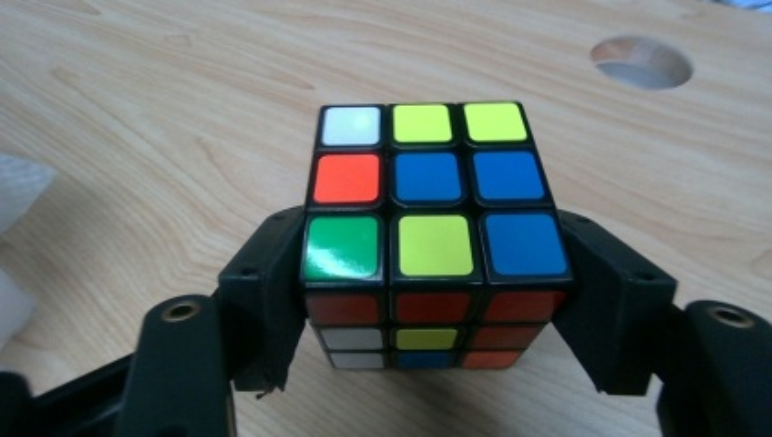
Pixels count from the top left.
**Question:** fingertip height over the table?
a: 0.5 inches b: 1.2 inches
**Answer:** b

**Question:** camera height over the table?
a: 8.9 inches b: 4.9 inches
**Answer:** b

